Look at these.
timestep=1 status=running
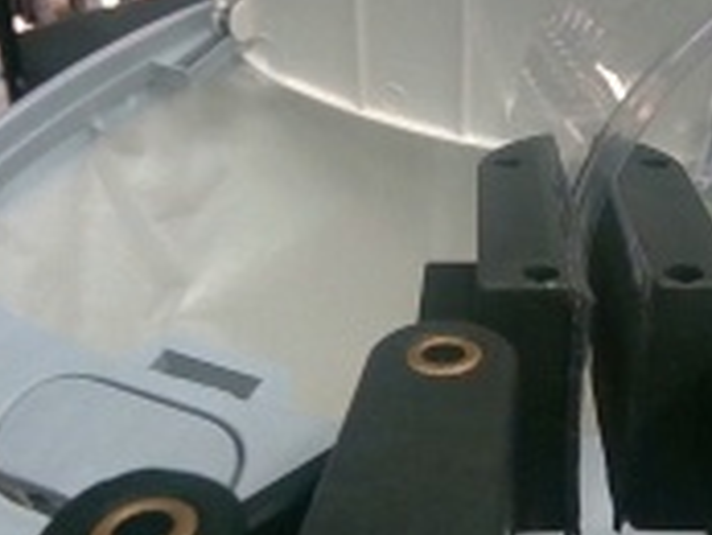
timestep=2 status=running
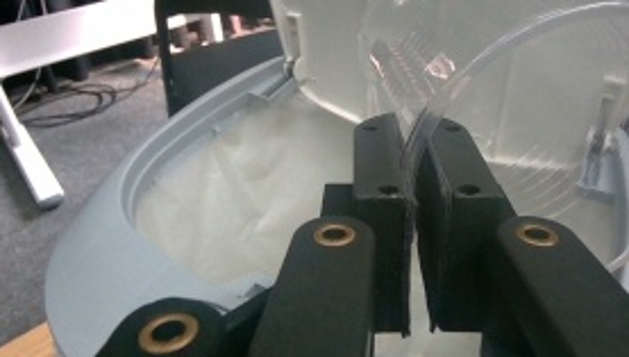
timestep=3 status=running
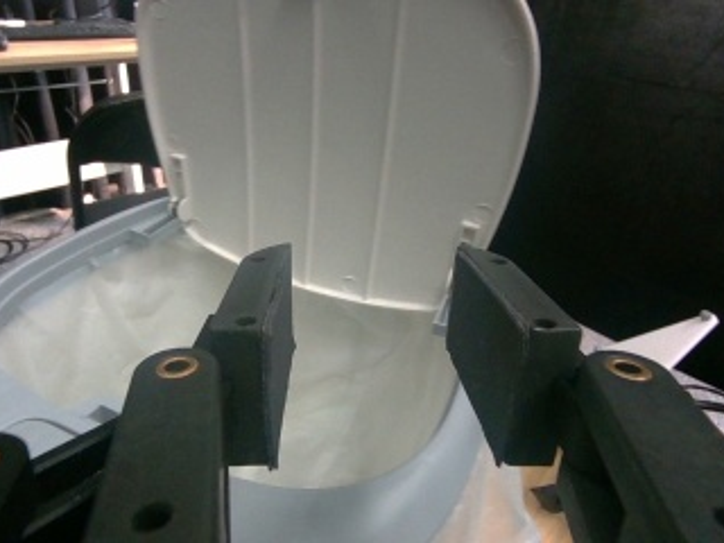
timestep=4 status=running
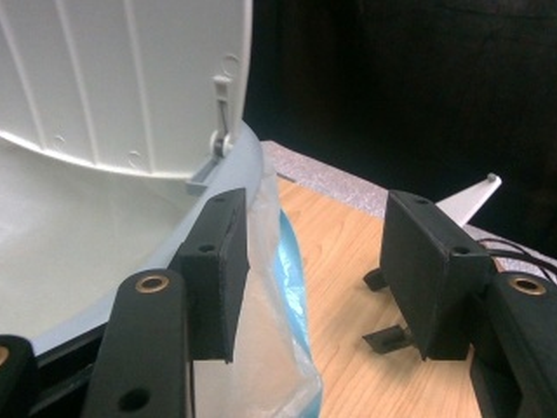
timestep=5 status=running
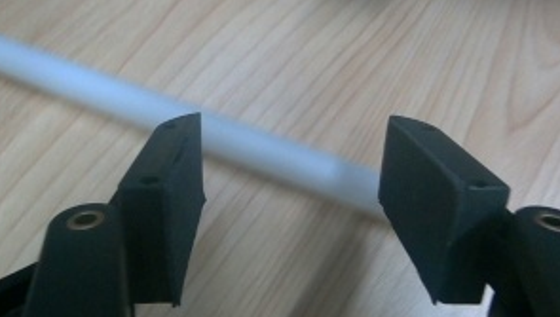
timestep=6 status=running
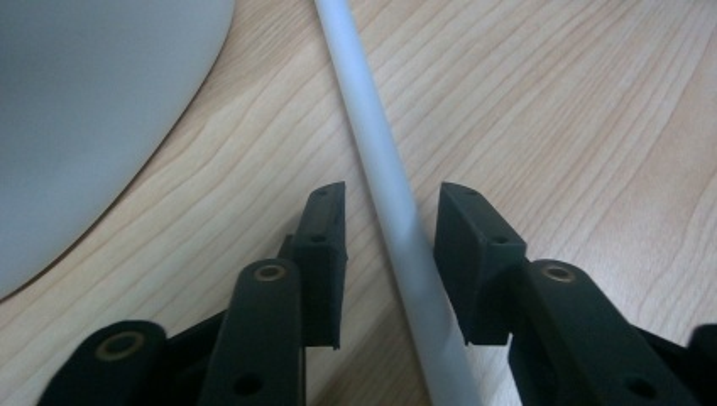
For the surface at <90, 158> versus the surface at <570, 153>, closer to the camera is the surface at <90, 158>.
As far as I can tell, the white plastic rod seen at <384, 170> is four inches from the camera.
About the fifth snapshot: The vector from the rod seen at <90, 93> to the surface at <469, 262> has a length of five inches.
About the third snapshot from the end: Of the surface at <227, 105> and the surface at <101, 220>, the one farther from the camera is the surface at <101, 220>.
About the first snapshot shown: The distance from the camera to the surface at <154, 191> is eleven inches.
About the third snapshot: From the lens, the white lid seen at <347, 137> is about eight inches away.
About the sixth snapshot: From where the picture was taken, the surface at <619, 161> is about five inches away.
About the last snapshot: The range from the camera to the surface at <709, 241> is four inches.
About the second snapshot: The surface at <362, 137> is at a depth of four inches.
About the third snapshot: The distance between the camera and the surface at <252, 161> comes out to nine inches.
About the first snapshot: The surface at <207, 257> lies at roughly twelve inches from the camera.
